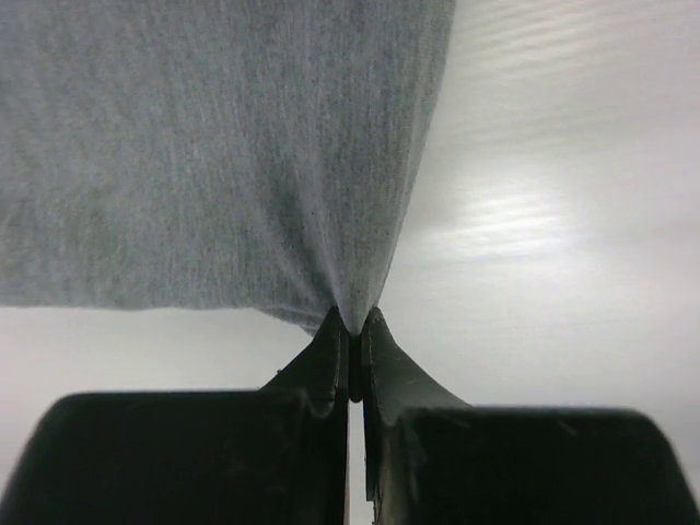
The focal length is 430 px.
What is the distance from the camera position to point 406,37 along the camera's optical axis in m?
0.13

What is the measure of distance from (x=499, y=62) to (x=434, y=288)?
0.09 m

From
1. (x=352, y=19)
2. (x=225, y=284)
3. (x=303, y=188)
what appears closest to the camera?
(x=352, y=19)

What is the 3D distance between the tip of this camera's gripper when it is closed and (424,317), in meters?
0.05

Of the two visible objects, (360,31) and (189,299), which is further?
(189,299)

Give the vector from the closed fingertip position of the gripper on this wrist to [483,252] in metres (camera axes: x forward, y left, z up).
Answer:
(0.021, -0.050, 0.024)

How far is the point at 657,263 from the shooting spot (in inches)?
6.44

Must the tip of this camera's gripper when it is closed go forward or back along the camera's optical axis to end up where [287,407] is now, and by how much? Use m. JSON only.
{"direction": "back", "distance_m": 0.113}

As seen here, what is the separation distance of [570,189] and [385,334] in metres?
0.09

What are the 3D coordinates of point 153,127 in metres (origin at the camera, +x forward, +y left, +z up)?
(0.157, 0.075, 0.050)

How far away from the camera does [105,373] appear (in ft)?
0.75

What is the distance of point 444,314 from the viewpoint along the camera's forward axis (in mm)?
186

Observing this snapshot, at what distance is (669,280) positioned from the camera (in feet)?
0.55

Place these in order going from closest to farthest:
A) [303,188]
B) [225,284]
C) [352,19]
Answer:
[352,19] < [303,188] < [225,284]

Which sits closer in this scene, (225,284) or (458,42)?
(458,42)

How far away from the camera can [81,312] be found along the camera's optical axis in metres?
0.21

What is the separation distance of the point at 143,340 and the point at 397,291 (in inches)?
5.18

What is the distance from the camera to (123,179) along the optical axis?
16.9 cm

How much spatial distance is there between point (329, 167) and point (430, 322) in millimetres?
83

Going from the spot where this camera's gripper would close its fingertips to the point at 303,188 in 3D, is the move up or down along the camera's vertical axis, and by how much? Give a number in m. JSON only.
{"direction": "up", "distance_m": 0.046}

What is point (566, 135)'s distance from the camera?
0.477ft

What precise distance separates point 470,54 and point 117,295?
0.581 feet

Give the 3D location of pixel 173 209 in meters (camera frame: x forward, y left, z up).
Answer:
(0.172, 0.074, 0.022)

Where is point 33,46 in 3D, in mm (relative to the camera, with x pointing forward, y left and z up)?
(147, 112, 75)

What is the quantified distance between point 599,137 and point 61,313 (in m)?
0.25

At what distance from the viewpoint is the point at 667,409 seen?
198 mm
